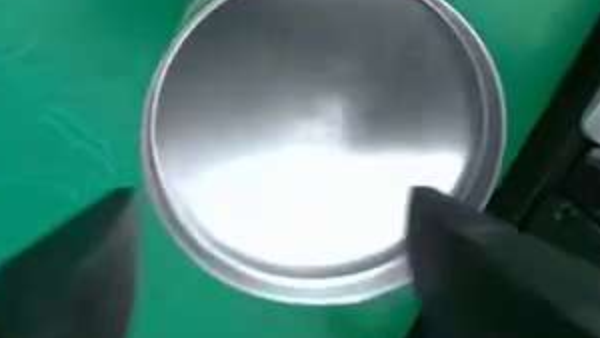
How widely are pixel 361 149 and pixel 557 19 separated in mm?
122

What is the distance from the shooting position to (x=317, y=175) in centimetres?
13.0

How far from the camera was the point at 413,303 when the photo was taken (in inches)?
10.14

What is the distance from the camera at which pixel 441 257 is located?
0.317 feet

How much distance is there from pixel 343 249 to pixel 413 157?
2.3 centimetres

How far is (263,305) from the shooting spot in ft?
0.83

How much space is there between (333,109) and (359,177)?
0.01 meters

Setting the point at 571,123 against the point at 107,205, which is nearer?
the point at 107,205

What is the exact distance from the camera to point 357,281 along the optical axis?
13.2 centimetres

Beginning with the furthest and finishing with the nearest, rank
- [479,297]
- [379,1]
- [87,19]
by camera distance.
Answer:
[87,19]
[379,1]
[479,297]

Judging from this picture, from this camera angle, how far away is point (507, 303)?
81mm

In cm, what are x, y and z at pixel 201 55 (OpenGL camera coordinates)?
(-1.9, 2.1, -11.9)

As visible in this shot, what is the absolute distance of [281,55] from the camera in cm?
12.3

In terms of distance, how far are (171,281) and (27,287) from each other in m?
0.18

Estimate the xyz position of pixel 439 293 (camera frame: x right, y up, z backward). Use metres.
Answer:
(0.020, -0.018, -0.098)

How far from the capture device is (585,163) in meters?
0.22

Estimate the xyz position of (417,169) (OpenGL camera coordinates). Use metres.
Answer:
(0.022, 0.000, -0.130)

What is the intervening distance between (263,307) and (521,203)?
10.0 cm

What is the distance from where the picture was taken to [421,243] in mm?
105

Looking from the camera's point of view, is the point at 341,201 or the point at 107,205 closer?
the point at 107,205

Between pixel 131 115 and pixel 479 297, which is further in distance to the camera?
pixel 131 115

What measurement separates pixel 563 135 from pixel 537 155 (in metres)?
0.01

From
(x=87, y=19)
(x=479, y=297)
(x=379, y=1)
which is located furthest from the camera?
(x=87, y=19)
